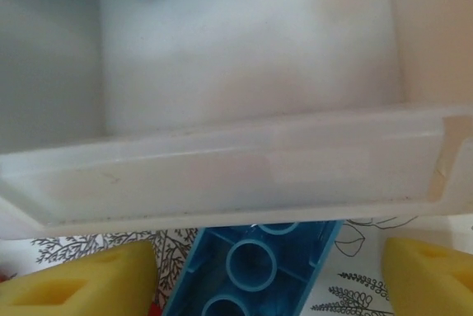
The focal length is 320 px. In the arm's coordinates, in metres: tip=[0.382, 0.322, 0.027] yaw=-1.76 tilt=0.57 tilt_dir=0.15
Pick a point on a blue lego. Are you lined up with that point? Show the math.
Blue lego: pixel (248, 276)
Where the gripper would land: (270, 254)
Offset right in the image: about -0.003 m
Offset up in the image: about -0.004 m
Image right, in the arm's axes = (cos(yaw), sin(yaw)) = (cos(-1.76), sin(-1.76)) = (-0.188, -0.982)
Image up, in the arm's axes = (-sin(yaw), cos(yaw)) = (0.982, -0.188)
Move = offset right * image right + offset up * image up = -0.003 * (-0.188, -0.982) + (-0.004) * (0.982, -0.188) = (-0.003, 0.004) m
Goal = tip + move = (0.382, 0.322) + (-0.003, 0.004) = (0.379, 0.326) m
Length of the move = sqrt((-0.003)^2 + 0.004^2) = 0.005 m
Lined up (within 0.02 m)? 0.005 < 0.02, so yes
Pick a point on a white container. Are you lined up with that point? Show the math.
White container: pixel (306, 76)
Where the gripper would land: (270, 254)
Offset right in the image: about 0.012 m
Offset up in the image: about 0.053 m
Image right, in the arm's axes = (cos(yaw), sin(yaw)) = (cos(-1.76), sin(-1.76)) = (-0.188, -0.982)
Image up, in the arm's axes = (-sin(yaw), cos(yaw)) = (0.982, -0.188)
Move = offset right * image right + offset up * image up = 0.012 * (-0.188, -0.982) + 0.053 * (0.982, -0.188) = (0.050, -0.022) m
Goal = tip + move = (0.382, 0.322) + (0.050, -0.022) = (0.432, 0.300) m
Length of the move = sqrt(0.050^2 + (-0.022)^2) = 0.055 m
Lined up (within 0.02 m)? 0.055 >= 0.02, so no
